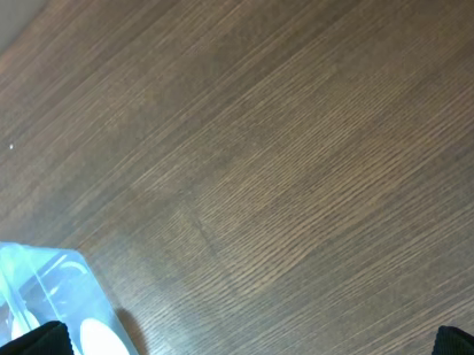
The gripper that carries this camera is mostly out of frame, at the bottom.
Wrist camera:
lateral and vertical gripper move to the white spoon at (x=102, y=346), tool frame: 0.125 m left / 0.164 m down
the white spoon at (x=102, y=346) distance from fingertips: 0.261 m
